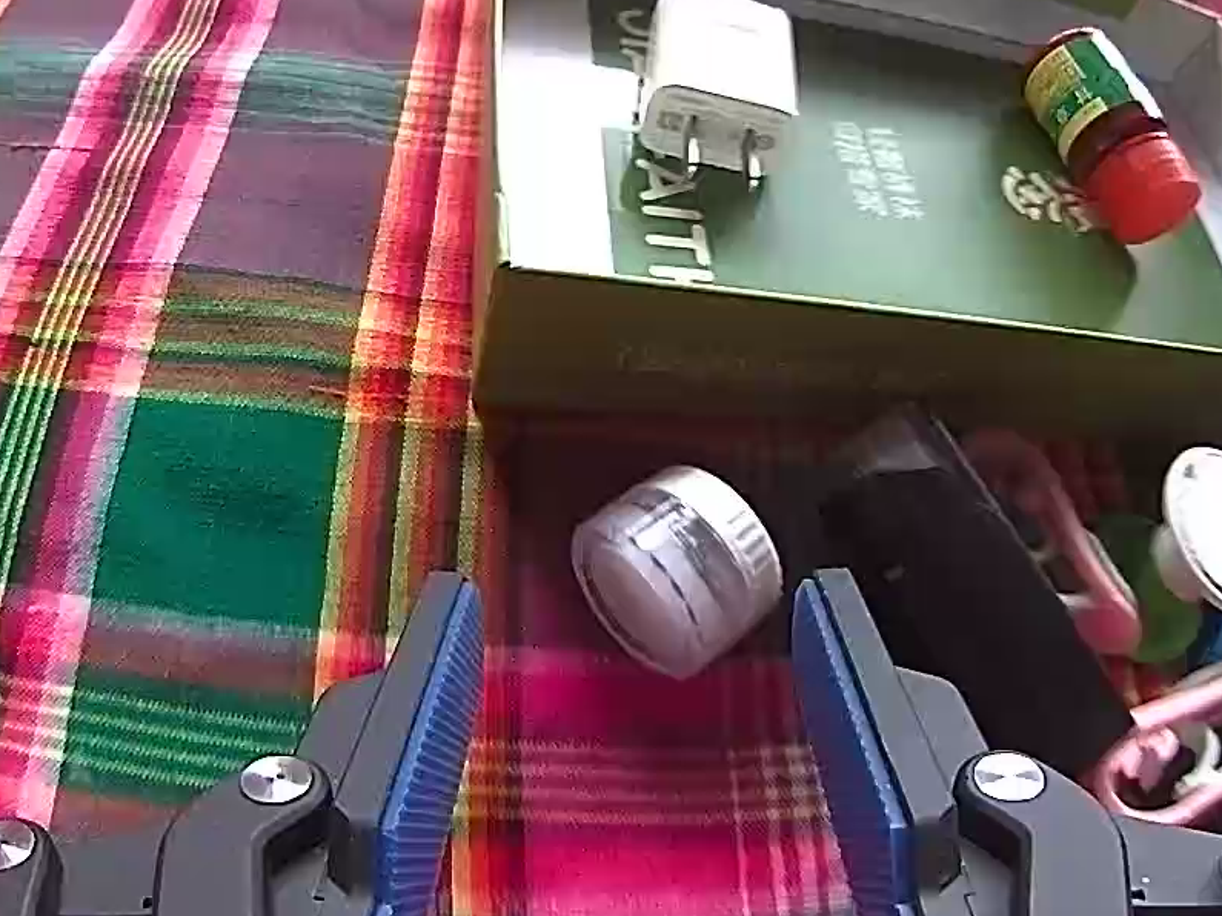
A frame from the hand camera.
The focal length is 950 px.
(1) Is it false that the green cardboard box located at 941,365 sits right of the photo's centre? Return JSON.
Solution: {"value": "no"}
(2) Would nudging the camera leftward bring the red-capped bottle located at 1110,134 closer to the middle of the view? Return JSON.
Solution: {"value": "no"}
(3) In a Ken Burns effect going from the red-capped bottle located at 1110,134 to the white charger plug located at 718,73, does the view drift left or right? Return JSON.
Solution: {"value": "left"}
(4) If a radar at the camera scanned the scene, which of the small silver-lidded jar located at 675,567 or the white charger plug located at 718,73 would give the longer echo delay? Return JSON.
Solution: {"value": "the white charger plug"}
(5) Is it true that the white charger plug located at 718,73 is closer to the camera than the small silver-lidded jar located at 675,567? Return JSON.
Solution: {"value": "no"}
